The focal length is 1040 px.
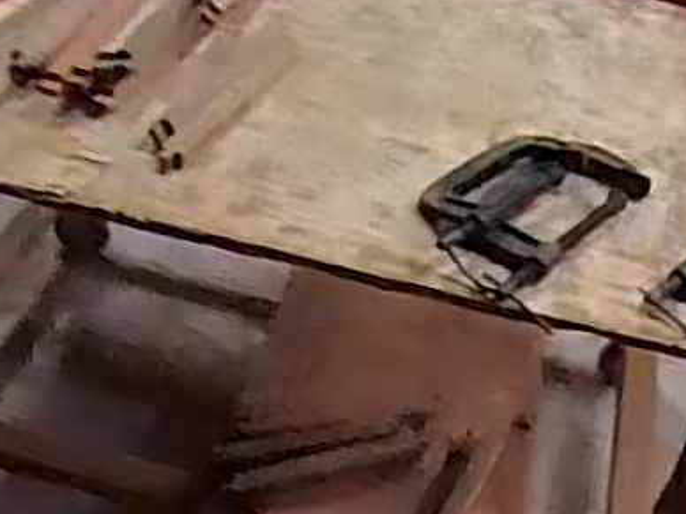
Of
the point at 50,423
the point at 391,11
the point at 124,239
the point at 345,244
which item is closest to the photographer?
the point at 345,244

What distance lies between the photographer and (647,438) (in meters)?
1.623

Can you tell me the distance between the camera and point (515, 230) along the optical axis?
1.057 metres

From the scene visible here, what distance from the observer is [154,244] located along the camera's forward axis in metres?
2.201

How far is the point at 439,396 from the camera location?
5.330 ft

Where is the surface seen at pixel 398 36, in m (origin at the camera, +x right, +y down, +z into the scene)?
(0.075, -0.299, 1.428)

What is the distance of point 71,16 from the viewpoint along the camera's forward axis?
130.1 cm

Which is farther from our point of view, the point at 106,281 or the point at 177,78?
the point at 106,281

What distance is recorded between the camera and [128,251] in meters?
2.193

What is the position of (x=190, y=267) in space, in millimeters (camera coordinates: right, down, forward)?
(-327, 23, 2212)

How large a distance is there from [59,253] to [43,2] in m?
0.935

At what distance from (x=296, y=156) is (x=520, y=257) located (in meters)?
0.292

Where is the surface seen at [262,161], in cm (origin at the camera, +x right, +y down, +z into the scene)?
(-9.0, -10.6, 116.8)

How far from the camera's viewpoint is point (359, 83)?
130.9 centimetres

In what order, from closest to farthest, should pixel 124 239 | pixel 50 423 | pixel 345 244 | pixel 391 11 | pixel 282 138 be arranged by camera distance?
pixel 345 244 → pixel 282 138 → pixel 391 11 → pixel 50 423 → pixel 124 239

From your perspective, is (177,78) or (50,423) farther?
(50,423)

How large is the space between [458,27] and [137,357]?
32.75 inches

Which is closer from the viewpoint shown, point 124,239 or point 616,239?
point 616,239

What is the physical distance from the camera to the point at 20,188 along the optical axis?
112.7cm

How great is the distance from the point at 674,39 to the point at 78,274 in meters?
1.289

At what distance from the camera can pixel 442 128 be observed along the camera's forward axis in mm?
1252

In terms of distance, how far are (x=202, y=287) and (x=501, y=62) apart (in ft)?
3.385

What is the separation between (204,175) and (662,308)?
1.638ft
